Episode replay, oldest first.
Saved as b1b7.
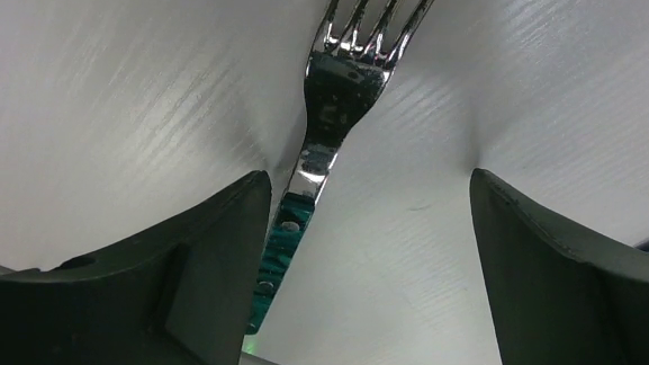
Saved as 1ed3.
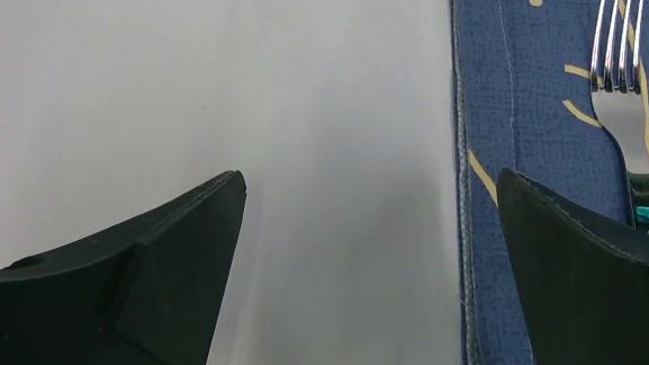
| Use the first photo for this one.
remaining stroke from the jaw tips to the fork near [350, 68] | 0.009 m. |
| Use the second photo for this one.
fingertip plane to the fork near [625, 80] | 0.069 m. |
